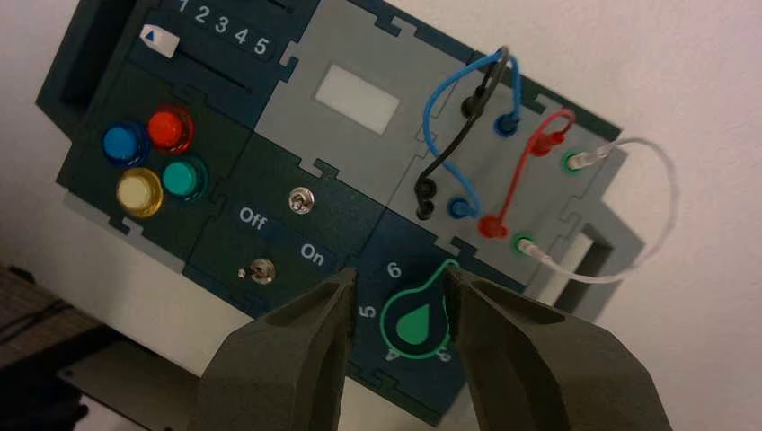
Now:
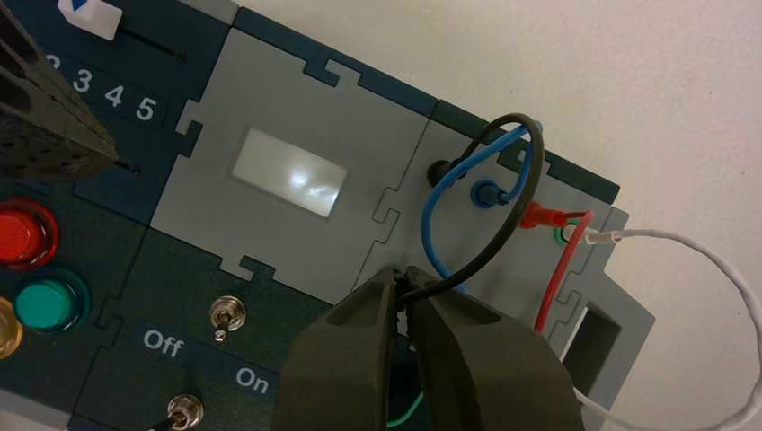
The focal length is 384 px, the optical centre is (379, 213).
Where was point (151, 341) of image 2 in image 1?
[244, 216]
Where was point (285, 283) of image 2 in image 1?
[345, 182]
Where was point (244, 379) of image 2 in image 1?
[307, 252]
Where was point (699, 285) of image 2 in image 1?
[716, 252]
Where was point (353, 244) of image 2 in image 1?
[398, 157]
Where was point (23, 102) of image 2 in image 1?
moved
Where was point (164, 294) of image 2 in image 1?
[258, 181]
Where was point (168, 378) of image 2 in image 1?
[253, 245]
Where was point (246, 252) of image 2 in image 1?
[319, 156]
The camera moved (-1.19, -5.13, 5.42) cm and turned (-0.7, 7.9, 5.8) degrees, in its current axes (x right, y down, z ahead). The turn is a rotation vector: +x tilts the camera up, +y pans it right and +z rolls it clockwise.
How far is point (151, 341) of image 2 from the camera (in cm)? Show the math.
Same point in image 1: (244, 216)
Lens distortion: small
With the camera's turn undone = (244, 216) rotated by (0.7, -7.9, -5.8) degrees = (182, 229)
Shift in y = 229 - 341 = -112 px
Pixels from centre = 229 - 213 = 16 px
Depth = (focal length · move down - pixels from centre · move ahead) / shift = (384 · (-5.13) - 16 · 5.42) / (-112) = (-1969.92 - 86.72) / (-112) = -2056.64 / (-112) = 18.4 cm
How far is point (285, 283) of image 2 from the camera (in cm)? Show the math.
Same point in image 1: (345, 182)
Lens distortion: small
With the camera's turn undone = (345, 182) rotated by (0.7, -7.9, -5.8) degrees = (287, 183)
Shift in y = 183 - 283 = -100 px
Pixels from centre = 183 - 213 = -30 px
Depth = (focal length · move down - pixels from centre · move ahead) / shift = (384 · (-5.13) - (-30) · 5.42) / (-100) = (-1969.92 - (-162.6)) / (-100) = -1807.32 / (-100) = 18.1 cm
